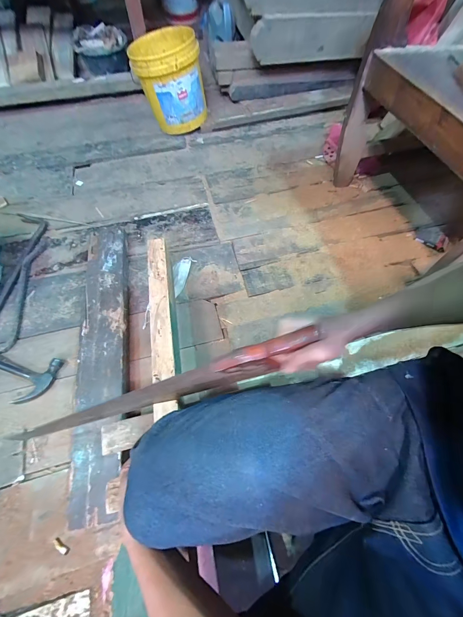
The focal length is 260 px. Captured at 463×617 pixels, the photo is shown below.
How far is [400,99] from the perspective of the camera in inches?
23.70

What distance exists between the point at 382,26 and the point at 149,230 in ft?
2.552

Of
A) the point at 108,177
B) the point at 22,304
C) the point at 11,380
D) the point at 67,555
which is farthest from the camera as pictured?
the point at 108,177

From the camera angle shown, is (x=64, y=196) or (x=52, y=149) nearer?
(x=64, y=196)

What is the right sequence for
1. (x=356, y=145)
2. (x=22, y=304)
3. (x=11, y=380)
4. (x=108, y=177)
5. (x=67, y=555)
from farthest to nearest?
(x=108, y=177), (x=356, y=145), (x=22, y=304), (x=11, y=380), (x=67, y=555)

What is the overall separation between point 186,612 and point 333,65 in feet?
5.463

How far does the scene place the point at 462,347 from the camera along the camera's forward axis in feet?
2.156

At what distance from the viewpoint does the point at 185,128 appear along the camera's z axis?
113.4cm

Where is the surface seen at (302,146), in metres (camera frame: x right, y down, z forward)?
(0.297, -0.681, 1.089)

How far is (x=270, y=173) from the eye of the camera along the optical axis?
3.402ft

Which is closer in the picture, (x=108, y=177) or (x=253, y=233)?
(x=253, y=233)

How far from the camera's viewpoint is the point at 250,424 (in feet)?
1.004

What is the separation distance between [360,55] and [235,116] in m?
0.572

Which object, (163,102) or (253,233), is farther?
(163,102)

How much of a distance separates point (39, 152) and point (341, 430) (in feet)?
4.801

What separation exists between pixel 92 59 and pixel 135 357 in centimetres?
147.3

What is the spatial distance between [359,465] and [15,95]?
6.147ft

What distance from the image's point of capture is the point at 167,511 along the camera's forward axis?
0.271 metres

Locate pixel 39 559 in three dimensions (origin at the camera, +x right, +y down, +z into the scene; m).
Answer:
(-0.367, 0.481, 0.497)

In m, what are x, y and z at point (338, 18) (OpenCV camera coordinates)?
(0.407, -1.100, 0.983)

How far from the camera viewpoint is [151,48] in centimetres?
108.1

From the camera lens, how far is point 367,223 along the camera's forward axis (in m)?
0.895

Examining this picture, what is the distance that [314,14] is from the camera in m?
0.960
